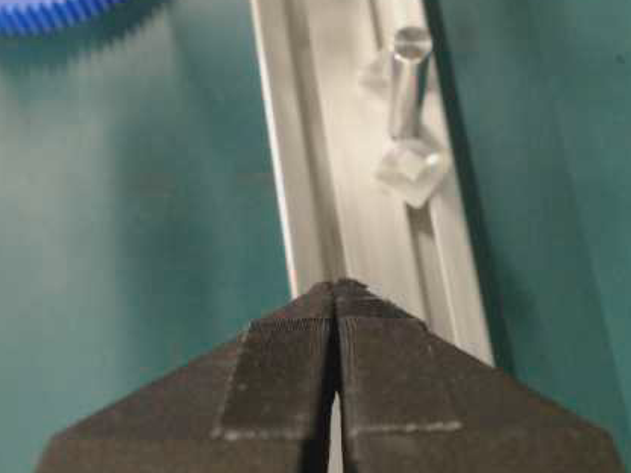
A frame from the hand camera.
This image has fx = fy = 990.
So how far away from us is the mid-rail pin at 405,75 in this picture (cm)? 28.2 centimetres
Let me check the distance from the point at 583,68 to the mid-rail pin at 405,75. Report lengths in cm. 10.5 centimetres
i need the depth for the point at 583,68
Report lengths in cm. 35.8 centimetres
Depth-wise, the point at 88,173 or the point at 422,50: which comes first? the point at 422,50
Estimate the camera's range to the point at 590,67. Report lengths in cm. 35.8 centimetres
